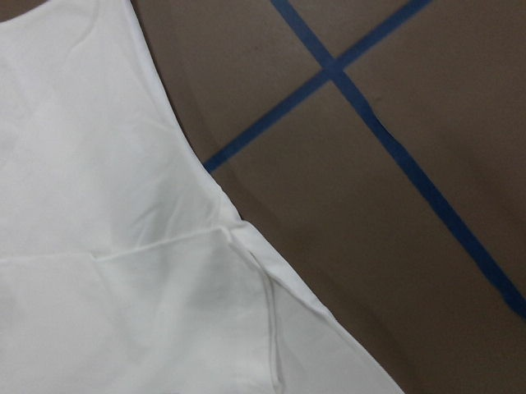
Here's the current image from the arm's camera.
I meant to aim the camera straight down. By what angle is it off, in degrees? 18 deg
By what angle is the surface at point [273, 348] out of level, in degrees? 3 deg
